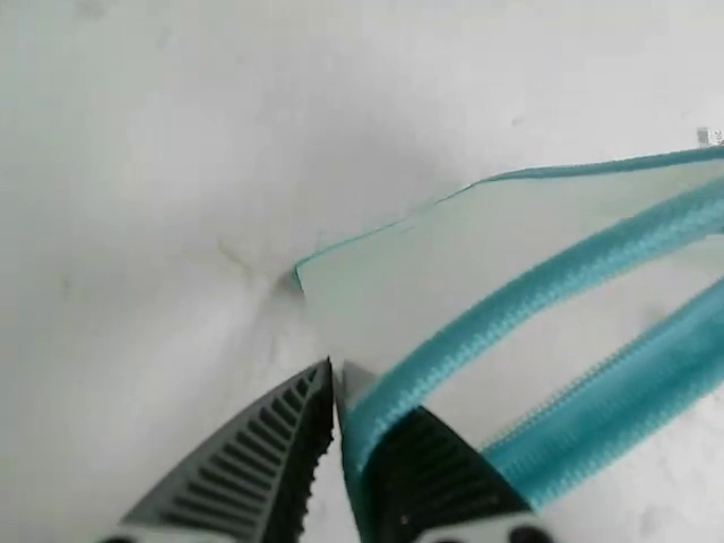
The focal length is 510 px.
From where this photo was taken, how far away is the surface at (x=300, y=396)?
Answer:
roughly 12 centimetres
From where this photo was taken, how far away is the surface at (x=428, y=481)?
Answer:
roughly 9 centimetres
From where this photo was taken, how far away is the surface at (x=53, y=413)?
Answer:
roughly 26 centimetres
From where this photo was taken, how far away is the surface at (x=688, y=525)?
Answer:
roughly 26 centimetres
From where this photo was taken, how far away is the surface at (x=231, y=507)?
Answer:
roughly 8 centimetres
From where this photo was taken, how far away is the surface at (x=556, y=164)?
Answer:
roughly 31 centimetres
